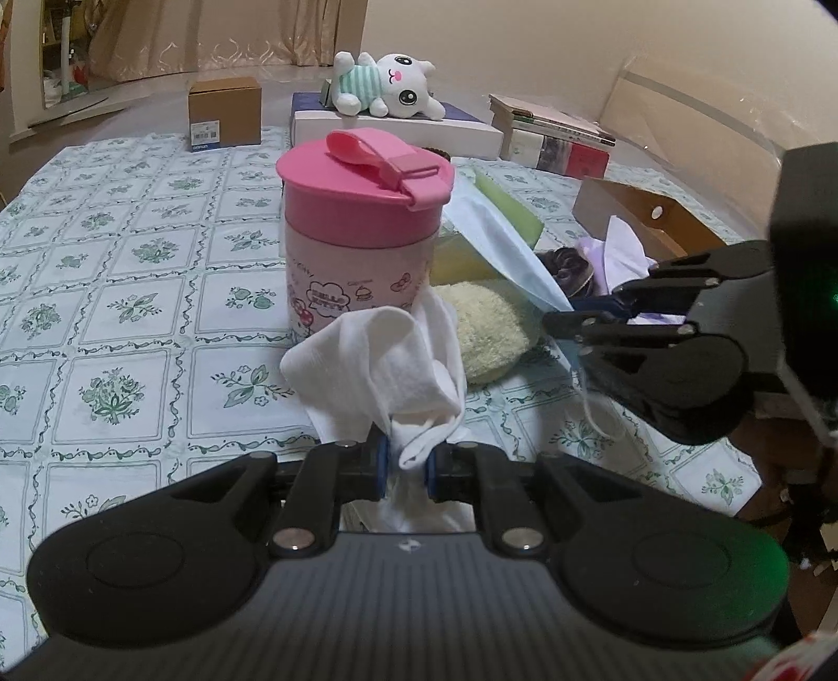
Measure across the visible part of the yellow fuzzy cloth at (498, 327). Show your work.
Real span ≈ 6.2 cm
Edge pixels: (481, 280), (513, 368)
Span in pixels = √((513 - 481)² + (368 - 280)²) = 94 px
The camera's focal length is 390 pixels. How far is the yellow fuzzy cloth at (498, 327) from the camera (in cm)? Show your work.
Distance from the camera = focal length × real span / span in pixels = 390 × 6.2 / 94 = 25.7 cm
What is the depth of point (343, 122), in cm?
53.0
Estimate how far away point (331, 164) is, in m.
0.175
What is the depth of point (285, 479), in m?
0.089
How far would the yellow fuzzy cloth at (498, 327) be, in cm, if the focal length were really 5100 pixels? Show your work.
Distance from the camera = focal length × real span / span in pixels = 5100 × 6.2 / 94 = 336.4 cm
